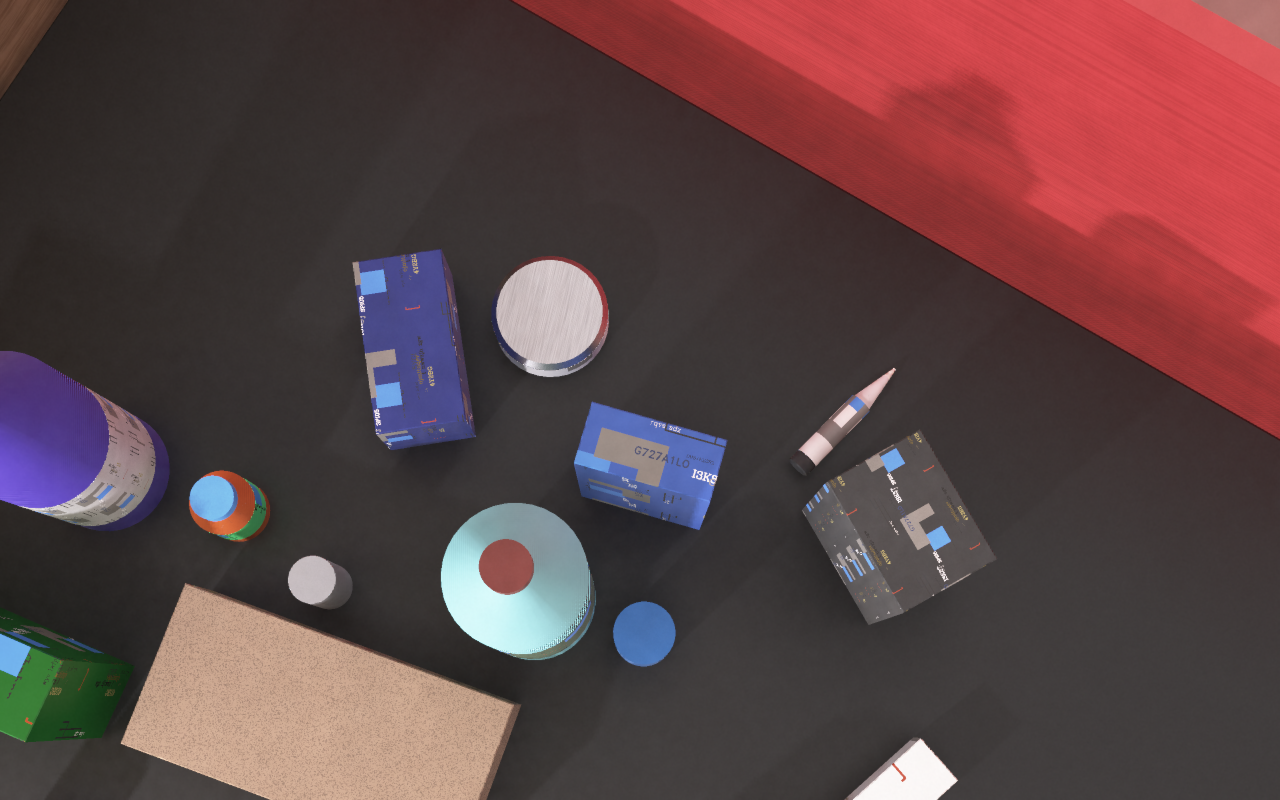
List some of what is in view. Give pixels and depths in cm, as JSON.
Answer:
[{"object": "bottle", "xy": [519, 581], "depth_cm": 99.8}, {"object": "marker", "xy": [837, 426], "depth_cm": 131.1}]

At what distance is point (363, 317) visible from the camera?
125.8cm

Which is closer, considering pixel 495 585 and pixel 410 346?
pixel 495 585

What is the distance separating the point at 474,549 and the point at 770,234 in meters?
0.42

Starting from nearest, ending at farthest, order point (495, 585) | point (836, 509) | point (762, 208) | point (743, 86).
point (495, 585) → point (836, 509) → point (762, 208) → point (743, 86)

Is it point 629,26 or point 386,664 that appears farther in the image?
point 629,26

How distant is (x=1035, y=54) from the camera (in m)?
1.16

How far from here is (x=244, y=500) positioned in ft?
4.09

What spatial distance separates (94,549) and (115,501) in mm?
99

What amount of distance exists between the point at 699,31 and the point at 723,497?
15.36 inches

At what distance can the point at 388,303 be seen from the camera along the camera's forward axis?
126.0cm

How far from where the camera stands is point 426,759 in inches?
47.52

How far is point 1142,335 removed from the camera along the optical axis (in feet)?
5.01

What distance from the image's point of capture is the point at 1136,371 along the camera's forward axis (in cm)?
133.7

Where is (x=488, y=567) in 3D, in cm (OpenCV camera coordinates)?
(-8.4, 9.3, 100.0)

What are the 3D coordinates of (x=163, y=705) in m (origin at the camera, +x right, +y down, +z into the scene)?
(-0.320, 0.205, 1.212)

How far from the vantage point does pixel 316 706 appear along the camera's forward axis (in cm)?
121.2

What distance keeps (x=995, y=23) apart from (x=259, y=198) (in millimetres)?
559
